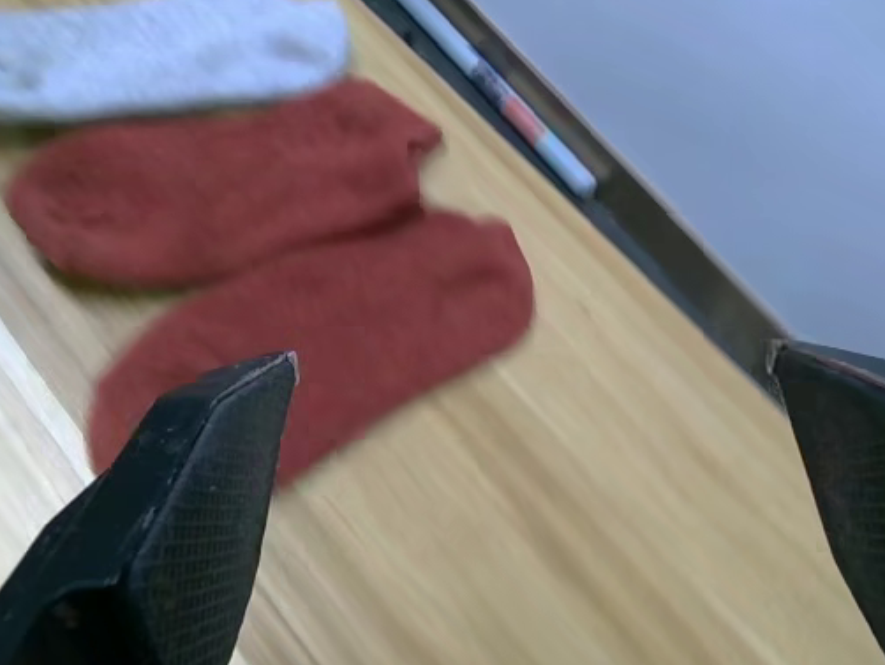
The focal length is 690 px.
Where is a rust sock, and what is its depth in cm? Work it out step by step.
Pixel: (163, 201)
Edge pixels: (22, 227), (425, 153)
Size in pixels = sqrt((425 - 22)^2 + (227 - 153)^2) = 410 px
True size ≈ 18.0 cm
Depth = focal length * true size / size in pixels = 690 * 18.0 / 410 = 30.3 cm
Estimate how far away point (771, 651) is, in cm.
26.3
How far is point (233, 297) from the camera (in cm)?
28.1
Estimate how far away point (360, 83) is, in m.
0.358
